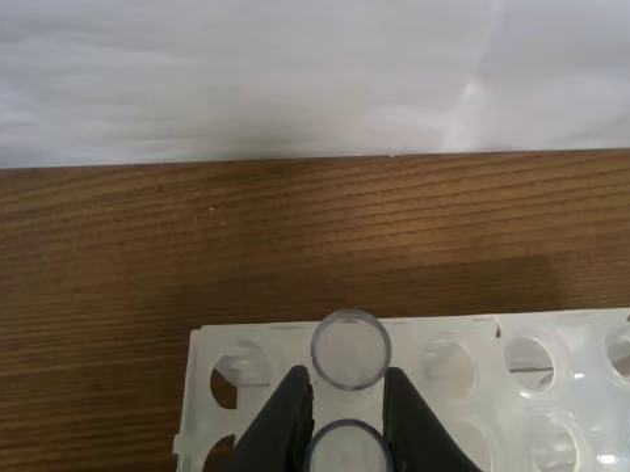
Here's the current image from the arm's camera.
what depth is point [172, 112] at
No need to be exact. 0.25 meters or so.
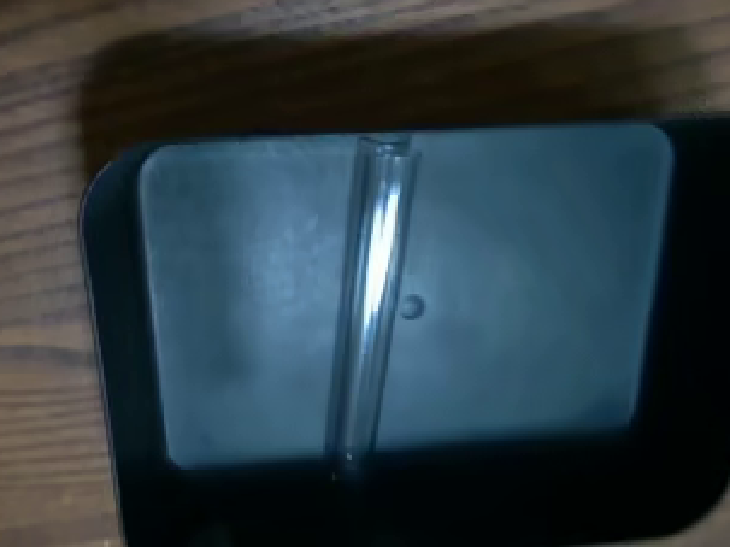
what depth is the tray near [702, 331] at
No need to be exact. 0.25 meters or so.
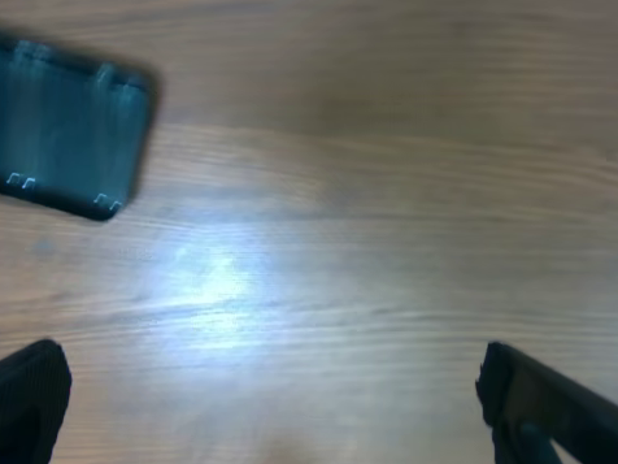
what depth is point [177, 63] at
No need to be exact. 0.39 meters or so.
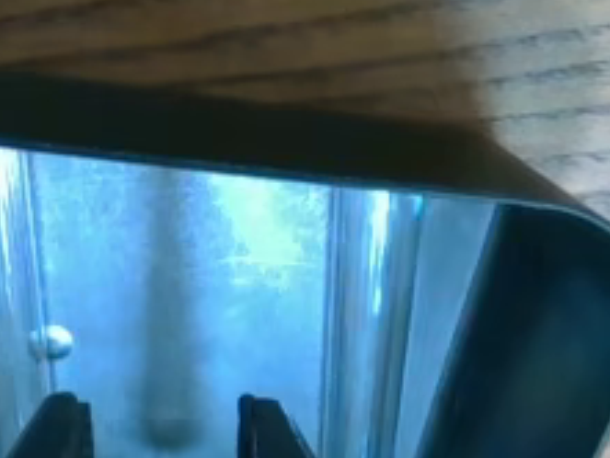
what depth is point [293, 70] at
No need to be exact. 0.16 meters or so.
